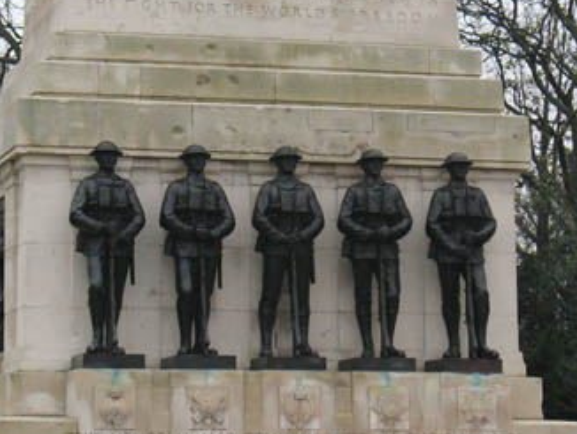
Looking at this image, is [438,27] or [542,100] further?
[542,100]

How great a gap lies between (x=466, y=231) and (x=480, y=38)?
23.3 m

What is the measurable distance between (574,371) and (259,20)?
54.8 ft

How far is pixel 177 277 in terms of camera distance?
698 inches

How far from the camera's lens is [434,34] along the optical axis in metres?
19.8

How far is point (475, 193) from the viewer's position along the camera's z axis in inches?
723

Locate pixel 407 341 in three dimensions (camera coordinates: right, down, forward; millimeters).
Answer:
(1164, 1207, 18624)

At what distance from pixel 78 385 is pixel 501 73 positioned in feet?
83.9

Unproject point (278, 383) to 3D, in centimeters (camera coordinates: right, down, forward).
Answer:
(-9, 153, 1760)

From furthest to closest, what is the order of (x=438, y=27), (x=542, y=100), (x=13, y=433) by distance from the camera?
(x=542, y=100), (x=438, y=27), (x=13, y=433)

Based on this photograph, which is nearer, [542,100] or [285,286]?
[285,286]

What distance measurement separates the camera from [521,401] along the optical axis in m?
18.5

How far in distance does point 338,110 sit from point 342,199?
90cm

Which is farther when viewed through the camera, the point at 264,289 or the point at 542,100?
the point at 542,100

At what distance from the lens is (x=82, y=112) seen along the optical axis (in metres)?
18.0

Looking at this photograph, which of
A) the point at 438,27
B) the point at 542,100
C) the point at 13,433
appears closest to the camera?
the point at 13,433

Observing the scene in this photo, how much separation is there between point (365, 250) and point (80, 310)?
9.01 feet

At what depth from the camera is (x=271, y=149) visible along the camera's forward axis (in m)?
18.4

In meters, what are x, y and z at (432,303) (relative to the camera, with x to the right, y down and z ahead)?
(1.42, 0.85, 18.80)

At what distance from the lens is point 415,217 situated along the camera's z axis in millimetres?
18769

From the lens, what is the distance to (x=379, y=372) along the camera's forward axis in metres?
17.9

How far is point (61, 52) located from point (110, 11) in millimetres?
707

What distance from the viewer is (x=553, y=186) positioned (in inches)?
1536
